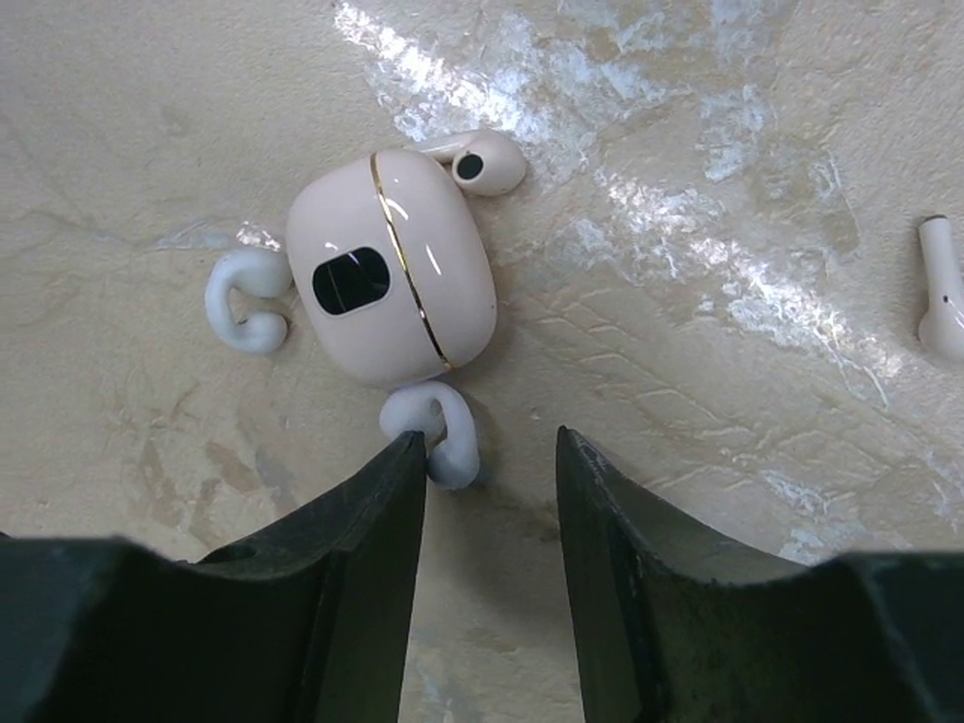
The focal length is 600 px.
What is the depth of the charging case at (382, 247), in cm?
13.2
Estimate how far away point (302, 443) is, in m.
0.166
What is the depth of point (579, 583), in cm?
10.5
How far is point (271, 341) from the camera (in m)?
0.154
